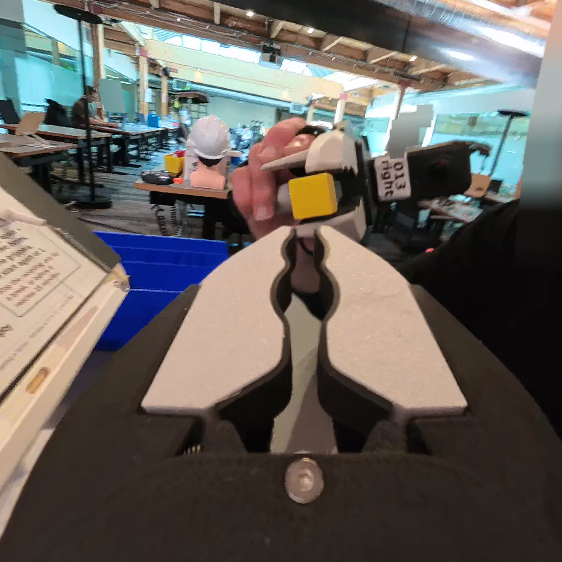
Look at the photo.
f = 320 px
- How far from the camera would you say the stand located at x=5, y=267 is? [cm]
- 22.2 centimeters
- Estimate depth: the yellow cube located at x=314, y=200. [cm]
- 15.8 centimeters
- Looking at this photo, what's the depth of the surface at x=333, y=446? [cm]
- 37.1 centimeters
